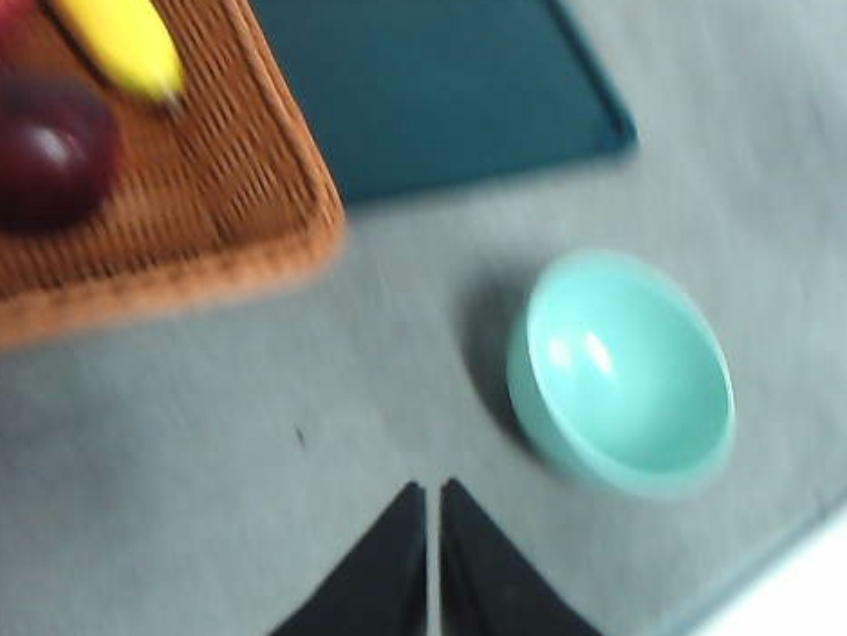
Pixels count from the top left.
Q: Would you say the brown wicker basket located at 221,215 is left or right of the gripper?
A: Left
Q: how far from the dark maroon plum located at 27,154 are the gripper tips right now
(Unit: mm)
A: 236 mm
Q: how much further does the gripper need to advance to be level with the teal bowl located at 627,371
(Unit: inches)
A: 12 in
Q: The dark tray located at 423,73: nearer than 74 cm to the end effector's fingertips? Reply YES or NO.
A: YES
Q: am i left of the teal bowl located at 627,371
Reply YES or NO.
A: YES
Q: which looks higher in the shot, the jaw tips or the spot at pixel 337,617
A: The jaw tips
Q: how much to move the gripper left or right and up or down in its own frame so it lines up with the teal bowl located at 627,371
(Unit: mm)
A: 106 mm right and 121 mm down
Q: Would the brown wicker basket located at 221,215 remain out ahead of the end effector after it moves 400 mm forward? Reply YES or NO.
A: NO
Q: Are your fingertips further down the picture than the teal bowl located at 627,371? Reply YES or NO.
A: YES
